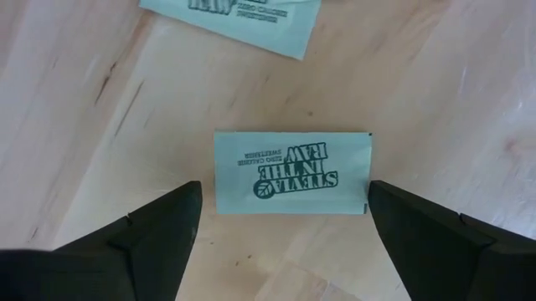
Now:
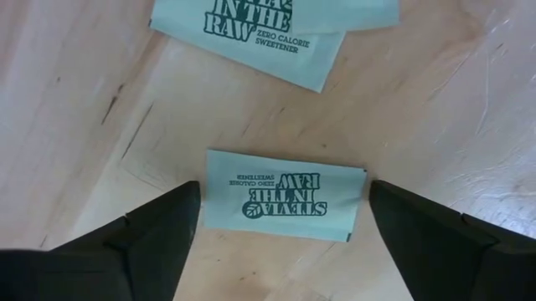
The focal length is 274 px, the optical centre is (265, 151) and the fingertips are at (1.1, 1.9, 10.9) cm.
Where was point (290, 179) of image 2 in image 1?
[298, 152]
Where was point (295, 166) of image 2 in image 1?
[300, 138]
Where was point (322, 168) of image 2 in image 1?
[327, 136]
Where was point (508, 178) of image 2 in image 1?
[499, 137]
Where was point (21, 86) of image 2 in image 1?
[19, 74]
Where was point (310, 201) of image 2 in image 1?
[320, 172]
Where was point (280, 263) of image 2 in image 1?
[276, 244]
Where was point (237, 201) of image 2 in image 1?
[247, 182]
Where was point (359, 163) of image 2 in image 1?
[355, 128]
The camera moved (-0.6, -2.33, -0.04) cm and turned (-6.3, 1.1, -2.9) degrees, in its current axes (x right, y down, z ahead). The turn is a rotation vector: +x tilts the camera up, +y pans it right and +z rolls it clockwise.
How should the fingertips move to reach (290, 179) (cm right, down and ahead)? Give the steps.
Match in image 1: (298, 152)
Lens distortion: small
Corrected for the turn = (298, 152) rotated by (6.3, -1.1, 2.9) degrees = (294, 123)
Parallax in y = 123 - 179 = -56 px
Pixels from centre = 123 - 151 = -28 px
Depth = (focal length * move down - pixels from centre * move ahead) / parallax = (274 * (-2.33) - (-28) * (-0.04)) / (-56) = (-638.42 - 1.12) / (-56) = -639.54 / (-56) = 11.4 cm
Right of the camera = (x - centre x) * depth / focal length = (290 - 265) * 11.4 / 274 = 1.0 cm
Down from the camera = (y - centre y) * depth / focal length = (179 - 151) * 11.4 / 274 = 1.2 cm
Offset = (right, down, depth) - fingertips = (1.0, 1.2, 11.4) - (1.1, 1.9, 10.9) = (-0.1, -0.7, 0.5) cm
If I closed now, would that point be between the fingertips? maybe
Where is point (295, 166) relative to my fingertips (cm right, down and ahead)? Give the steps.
Match in image 1: (300, 138)
Lens distortion: small
Corrected for the turn = (300, 138) rotated by (6.3, -1.1, 2.9) degrees = (296, 109)
Parallax in y = 109 - 166 = -57 px
Pixels from centre = 109 - 151 = -42 px
Depth = (focal length * move down - pixels from centre * move ahead) / parallax = (274 * (-2.33) - (-42) * (-0.04)) / (-57) = (-638.42 - 1.68) / (-57) = -640.1 / (-57) = 11.2 cm
Right of the camera = (x - centre x) * depth / focal length = (295 - 265) * 11.2 / 274 = 1.2 cm
Down from the camera = (y - centre y) * depth / focal length = (166 - 151) * 11.2 / 274 = 0.6 cm
Offset = (right, down, depth) - fingertips = (1.2, 0.6, 11.2) - (1.1, 1.9, 10.9) = (0.1, -1.3, 0.3) cm
If I closed now, would that point be between the fingertips? maybe
